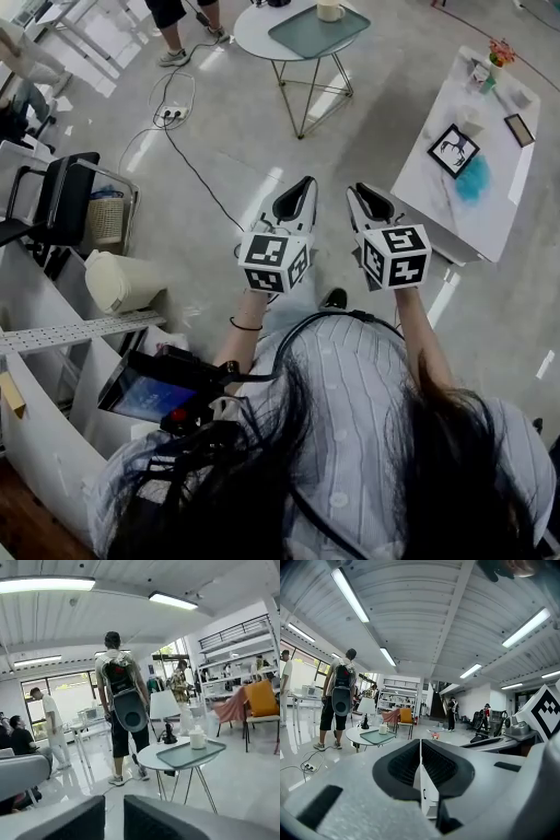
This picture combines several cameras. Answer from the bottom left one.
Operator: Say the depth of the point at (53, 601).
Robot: 2.09m
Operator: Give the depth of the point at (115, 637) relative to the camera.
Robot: 1.68m
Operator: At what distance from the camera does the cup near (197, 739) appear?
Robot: 0.83m
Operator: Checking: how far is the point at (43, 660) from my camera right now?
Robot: 3.26m
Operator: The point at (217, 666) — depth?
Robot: 3.90m
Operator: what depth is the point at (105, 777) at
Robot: 2.02m
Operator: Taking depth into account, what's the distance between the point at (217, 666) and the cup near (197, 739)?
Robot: 3.64m
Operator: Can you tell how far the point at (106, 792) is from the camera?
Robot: 1.65m
